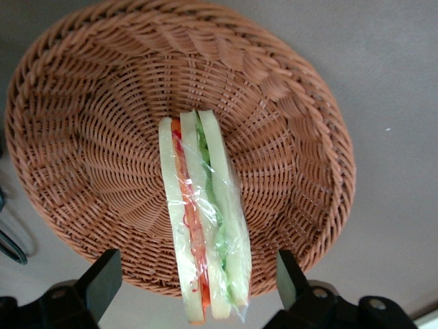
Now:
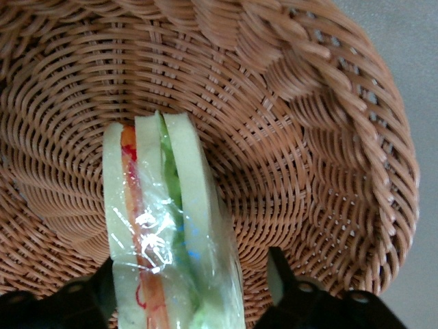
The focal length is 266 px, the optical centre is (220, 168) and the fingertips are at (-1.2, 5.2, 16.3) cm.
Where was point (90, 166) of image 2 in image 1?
[142, 150]
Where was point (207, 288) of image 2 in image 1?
[226, 213]
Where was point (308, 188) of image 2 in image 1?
[293, 162]
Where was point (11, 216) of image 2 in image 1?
[80, 191]
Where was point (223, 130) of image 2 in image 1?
[234, 121]
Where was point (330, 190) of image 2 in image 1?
[306, 161]
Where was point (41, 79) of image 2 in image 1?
[115, 91]
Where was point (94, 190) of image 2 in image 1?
[143, 168]
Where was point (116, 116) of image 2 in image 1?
[164, 113]
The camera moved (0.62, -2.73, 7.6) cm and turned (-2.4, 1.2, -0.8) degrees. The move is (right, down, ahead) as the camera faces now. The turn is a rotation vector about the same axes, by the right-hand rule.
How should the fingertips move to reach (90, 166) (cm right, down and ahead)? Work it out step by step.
In image 1: (142, 150)
Lens distortion: small
Without the rotation = (142, 150) rotated by (2.4, -1.2, 0.8) degrees = (136, 137)
Shift in x = 136 − 90 = 46 px
Pixels from centre = 136 − 220 = -84 px
Depth = (focal length × move right − pixels from centre × move ahead) / shift = (266 × 0.62 − (-84) × 7.6) / 46 = (164.92 − (-638.4)) / 46 = 803.32 / 46 = 17.5 cm
Right of the camera = (x − centre x) × depth / focal length = (90 − 220) × 17.5 / 266 = -8.6 cm
Down from the camera = (y − centre y) × depth / focal length = (166 − 168) × 17.5 / 266 = -0.1 cm
Offset = (right, down, depth) − fingertips = (-8.6, -0.1, 17.5) − (-1.2, 5.2, 16.3) = (-7.4, -5.3, 1.2) cm
Between the fingers? no
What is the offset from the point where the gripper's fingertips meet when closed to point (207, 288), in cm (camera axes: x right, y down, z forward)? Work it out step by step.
In image 1: (226, 213)
Lens distortion: small
Without the rotation = (226, 213) rotated by (2.4, -1.2, 0.8) degrees = (220, 202)
Shift in y = 202 − 288 = -86 px
Pixels from centre = 202 − 168 = 34 px
Depth = (focal length × move down − pixels from centre × move ahead) / shift = (266 × (-2.73) − 34 × 7.6) / (-86) = (-726.18 − 258.4) / (-86) = -984.58 / (-86) = 11.4 cm
Right of the camera = (x − centre x) × depth / focal length = (207 − 220) × 11.4 / 266 = -0.6 cm
Down from the camera = (y − centre y) × depth / focal length = (288 − 168) × 11.4 / 266 = 5.1 cm
Offset = (right, down, depth) − fingertips = (-0.6, 5.1, 11.4) − (-1.2, 5.2, 16.3) = (0.6, -0.1, -4.9) cm
Between the fingers? maybe
